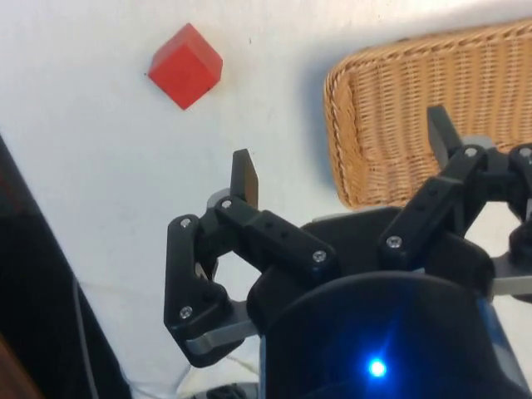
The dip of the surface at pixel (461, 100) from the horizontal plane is 4°.
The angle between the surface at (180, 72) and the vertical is 88°.
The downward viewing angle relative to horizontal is 51°.
